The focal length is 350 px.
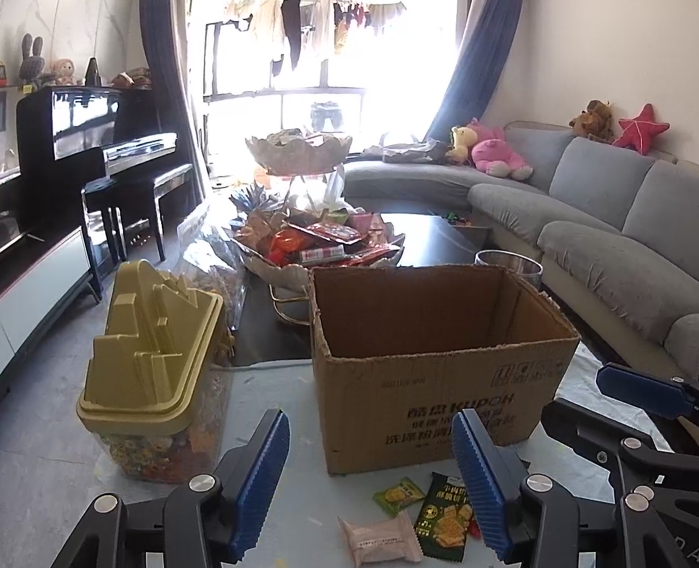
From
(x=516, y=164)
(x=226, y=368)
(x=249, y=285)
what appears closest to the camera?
(x=226, y=368)

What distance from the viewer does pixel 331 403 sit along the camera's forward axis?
25.1cm

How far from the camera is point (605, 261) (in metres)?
0.93

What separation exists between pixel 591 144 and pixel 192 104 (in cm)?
281.3

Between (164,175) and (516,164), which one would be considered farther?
(516,164)

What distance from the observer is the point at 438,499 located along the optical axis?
10.49 inches

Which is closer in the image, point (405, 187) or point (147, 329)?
point (147, 329)

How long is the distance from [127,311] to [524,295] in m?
0.40

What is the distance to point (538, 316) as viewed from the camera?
33.3cm

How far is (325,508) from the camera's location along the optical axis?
10.65 inches

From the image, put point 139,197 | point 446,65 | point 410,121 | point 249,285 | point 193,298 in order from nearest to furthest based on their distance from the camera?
point 193,298
point 249,285
point 139,197
point 446,65
point 410,121

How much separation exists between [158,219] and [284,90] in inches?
107.45

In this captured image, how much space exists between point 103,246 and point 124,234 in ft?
0.62

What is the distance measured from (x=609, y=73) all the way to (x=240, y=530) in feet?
8.82

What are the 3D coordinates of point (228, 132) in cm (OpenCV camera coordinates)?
(-146.3, -185.2, 377.6)

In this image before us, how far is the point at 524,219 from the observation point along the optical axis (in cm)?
140.2

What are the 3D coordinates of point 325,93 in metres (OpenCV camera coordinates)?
(-0.310, -2.293, 3.747)

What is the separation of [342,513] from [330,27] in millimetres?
3541

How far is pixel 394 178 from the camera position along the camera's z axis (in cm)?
189.5

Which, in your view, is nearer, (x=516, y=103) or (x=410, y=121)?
(x=516, y=103)

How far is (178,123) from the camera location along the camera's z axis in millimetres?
2206

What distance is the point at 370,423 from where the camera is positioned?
0.27 metres

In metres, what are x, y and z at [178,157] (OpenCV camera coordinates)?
(-1.273, -0.970, 2.273)
